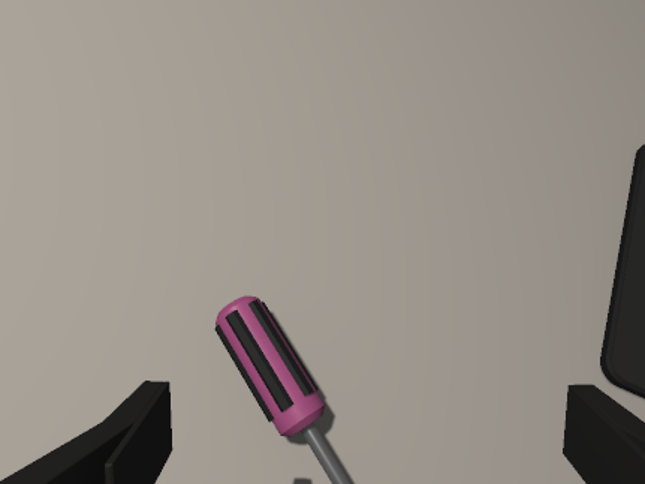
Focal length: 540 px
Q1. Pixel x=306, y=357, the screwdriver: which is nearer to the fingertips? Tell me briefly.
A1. The answer is the screwdriver.

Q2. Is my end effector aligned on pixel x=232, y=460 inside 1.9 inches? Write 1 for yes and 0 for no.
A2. 0

